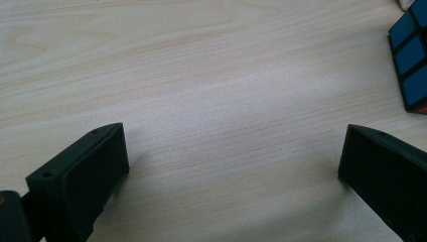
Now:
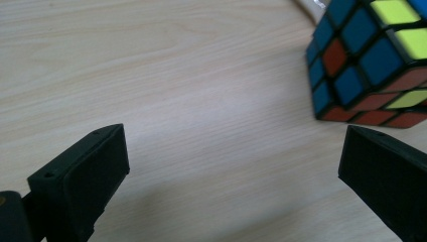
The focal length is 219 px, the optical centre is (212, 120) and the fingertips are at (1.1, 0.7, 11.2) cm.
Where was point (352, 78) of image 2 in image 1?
out of view
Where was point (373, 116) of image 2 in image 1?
out of view
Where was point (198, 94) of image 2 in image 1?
[263, 75]
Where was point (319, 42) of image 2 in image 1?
[420, 18]
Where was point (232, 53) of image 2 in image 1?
[299, 32]
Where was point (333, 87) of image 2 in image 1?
out of view
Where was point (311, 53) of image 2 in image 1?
[398, 34]
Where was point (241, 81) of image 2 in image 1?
[312, 63]
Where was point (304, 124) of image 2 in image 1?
[393, 116]
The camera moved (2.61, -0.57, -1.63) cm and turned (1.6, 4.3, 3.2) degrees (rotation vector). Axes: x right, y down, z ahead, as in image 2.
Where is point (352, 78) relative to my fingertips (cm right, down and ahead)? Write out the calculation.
Same point in image 1: out of view, so can't triangulate
Depth by eye ≈ 10.5 cm
Right of the camera = (x − centre x) × depth / focal length = (352 − 212) × 10.5 / 219 = 6.7 cm
Down from the camera = (y − centre y) × depth / focal length = (78 − 120) × 10.5 / 219 = -2.0 cm
Offset = (right, down, depth) − fingertips = (6.7, -2.0, 10.5) − (1.1, 0.7, 11.2) = (5.6, -2.7, -0.7) cm
Is that point where the fingertips would close? no
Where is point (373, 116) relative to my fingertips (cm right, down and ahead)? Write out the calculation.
Same point in image 1: out of view, so can't triangulate
Depth by eye ≈ 12.0 cm
Right of the camera = (x − centre x) × depth / focal length = (373 − 212) × 12.0 / 219 = 8.8 cm
Down from the camera = (y − centre y) × depth / focal length = (116 − 120) × 12.0 / 219 = -0.2 cm
Offset = (right, down, depth) − fingertips = (8.8, -0.2, 12.0) − (1.1, 0.7, 11.2) = (7.7, -0.9, 0.8) cm
Is that point where the fingertips would close? no
